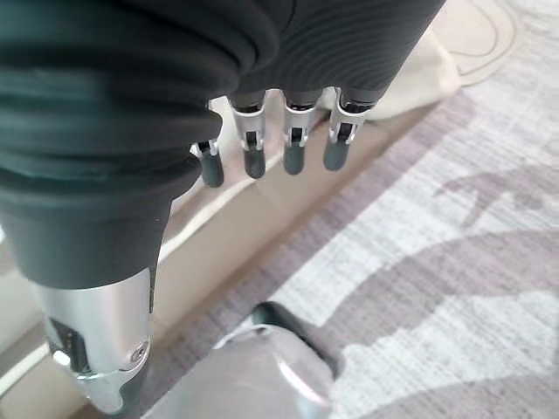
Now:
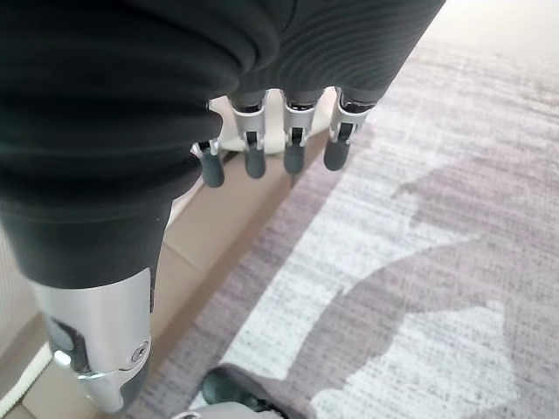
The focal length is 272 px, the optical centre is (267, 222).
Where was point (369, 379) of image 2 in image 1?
[401, 348]
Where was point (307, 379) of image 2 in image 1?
[343, 332]
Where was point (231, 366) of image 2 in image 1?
[277, 304]
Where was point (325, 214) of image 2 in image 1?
[397, 189]
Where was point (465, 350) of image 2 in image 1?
[503, 350]
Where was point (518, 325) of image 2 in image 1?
out of view
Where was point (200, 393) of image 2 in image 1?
[251, 316]
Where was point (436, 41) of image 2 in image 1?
out of view
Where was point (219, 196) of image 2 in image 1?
[312, 155]
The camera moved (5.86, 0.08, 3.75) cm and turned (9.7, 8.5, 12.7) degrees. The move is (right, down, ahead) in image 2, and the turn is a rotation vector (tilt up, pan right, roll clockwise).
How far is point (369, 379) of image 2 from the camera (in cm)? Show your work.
Match in image 1: (401, 348)
Lens distortion: small
Without the rotation = (401, 348) rotated by (-9.7, -8.5, -12.7) degrees = (392, 367)
Disparity in x = 392 − 369 = 23 px
Pixels from centre = 392 − 267 = 125 px
Depth = (focal length × move right − pixels from centre × move ahead) ÷ disparity = (272 × 5.86 − 125 × 3.75) ÷ 23 = (1593.92 − 468.75) ÷ 23 = 1125.17 ÷ 23 = 48.9 cm
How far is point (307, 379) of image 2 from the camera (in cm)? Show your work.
Match in image 1: (343, 332)
Lens distortion: small
Without the rotation = (343, 332) rotated by (-9.7, -8.5, -12.7) degrees = (334, 368)
Disparity in x = 334 − 307 = 27 px
Pixels from centre = 334 − 267 = 67 px
Depth = (focal length × move right − pixels from centre × move ahead) ÷ disparity = (272 × 5.86 − 67 × 3.75) ÷ 27 = (1593.92 − 251.25) ÷ 27 = 1342.67 ÷ 27 = 49.7 cm
